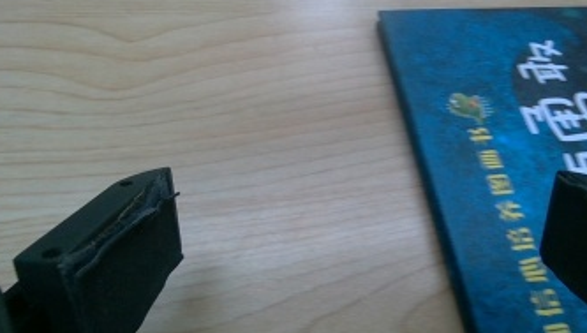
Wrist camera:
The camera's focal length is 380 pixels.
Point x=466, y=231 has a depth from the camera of 11cm.
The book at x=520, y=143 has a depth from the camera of 13cm.
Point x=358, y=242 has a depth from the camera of 12cm.
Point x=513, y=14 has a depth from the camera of 16cm.
